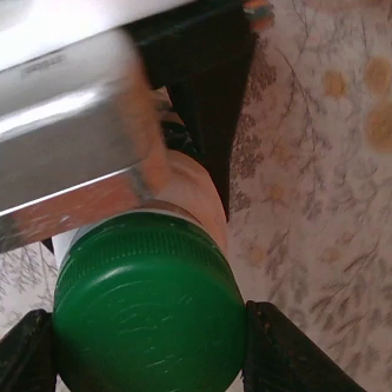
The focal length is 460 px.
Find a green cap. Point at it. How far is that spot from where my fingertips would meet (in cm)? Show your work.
Where the fingertips would meet: at (148, 329), depth ≈ 9.6 cm
Green cap: at (148, 331), depth ≈ 8.9 cm
Forward = object depth - fingertip depth = 8.9 - 9.6 = -0.7 cm
Right of the fingertips ≈ 0.0 cm
Down from the fingertips ≈ -0.2 cm
Distance = √(forward² + right² + down²) = √((-0.7)² + 0.0² + (-0.2)²) = 0.7 cm
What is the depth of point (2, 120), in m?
0.054
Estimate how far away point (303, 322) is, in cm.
34.2
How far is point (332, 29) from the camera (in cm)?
33.5
